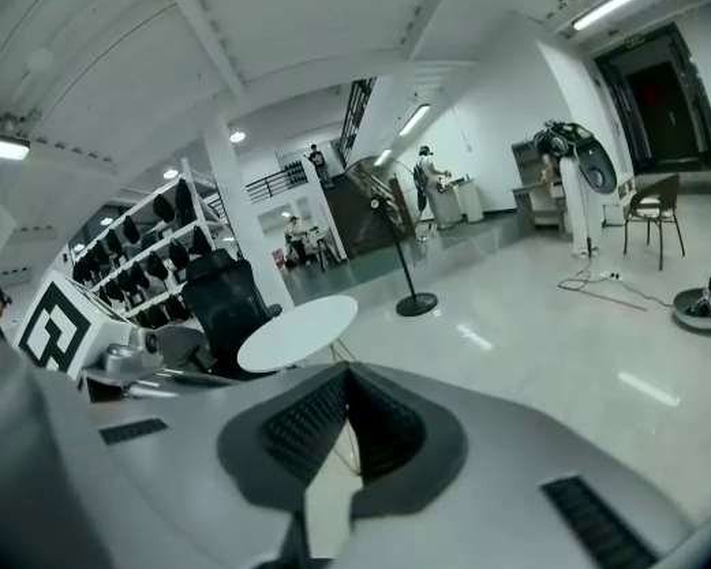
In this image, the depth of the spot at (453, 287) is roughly 6.6 ft.
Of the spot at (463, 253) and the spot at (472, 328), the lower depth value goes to the spot at (472, 328).
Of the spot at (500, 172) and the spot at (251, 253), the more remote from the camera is the spot at (500, 172).
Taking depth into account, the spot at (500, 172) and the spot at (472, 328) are 9.1 ft apart.
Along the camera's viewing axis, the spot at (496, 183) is 9.0 ft out.
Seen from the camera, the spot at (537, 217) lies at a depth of 7.5 ft.
